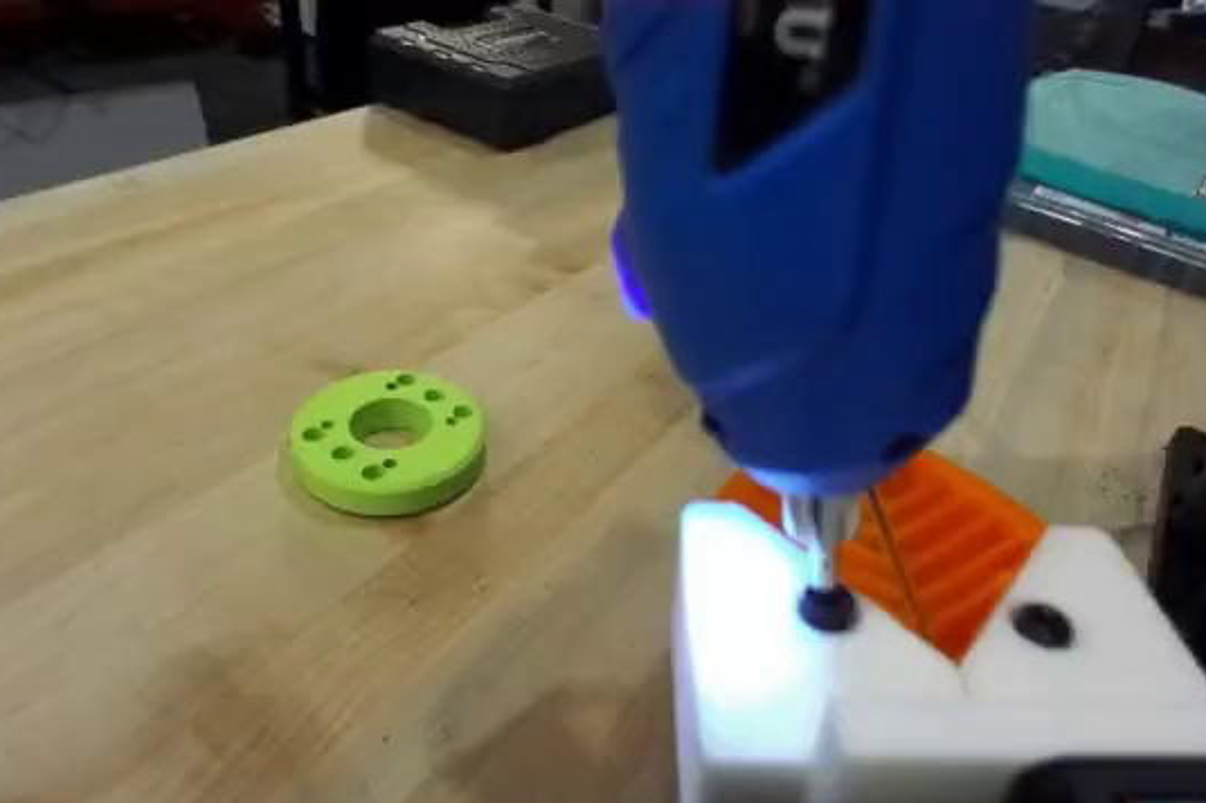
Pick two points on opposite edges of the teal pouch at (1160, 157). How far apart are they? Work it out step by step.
Real size ≈ 11.0 cm
Endpoints: (1143, 216), (1182, 89)
Size in pixels = sqrt((1182 - 1143)^2 + (216 - 89)^2) = 133 px
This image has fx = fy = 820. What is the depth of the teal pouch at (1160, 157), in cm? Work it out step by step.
Distance = focal length * real size / size in pixels = 820 * 11.0 / 133 = 67.8 cm
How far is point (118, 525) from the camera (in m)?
0.345
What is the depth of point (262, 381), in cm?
43.1
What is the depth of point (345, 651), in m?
0.315
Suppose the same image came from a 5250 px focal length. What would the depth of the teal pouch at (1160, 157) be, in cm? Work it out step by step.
Distance = focal length * real size / size in pixels = 5250 * 11.0 / 133 = 434.2 cm
